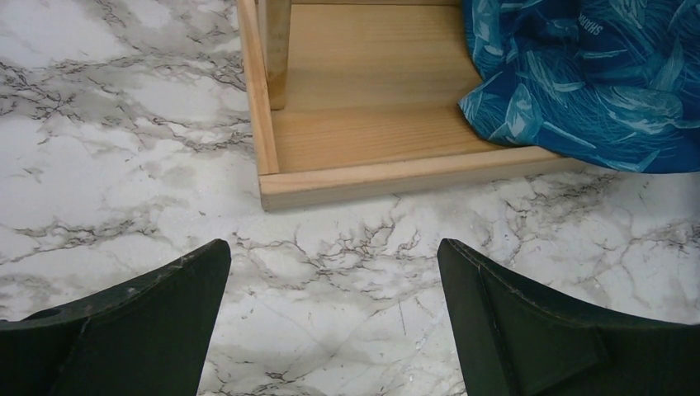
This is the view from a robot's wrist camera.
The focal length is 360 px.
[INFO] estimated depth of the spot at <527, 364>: 3.1in.
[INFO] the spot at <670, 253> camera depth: 15.9in.
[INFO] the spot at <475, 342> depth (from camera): 4.3in.
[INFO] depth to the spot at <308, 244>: 12.7in.
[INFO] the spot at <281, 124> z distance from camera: 13.4in.
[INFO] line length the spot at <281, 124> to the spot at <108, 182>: 6.2in.
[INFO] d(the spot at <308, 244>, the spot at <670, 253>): 16.3in.
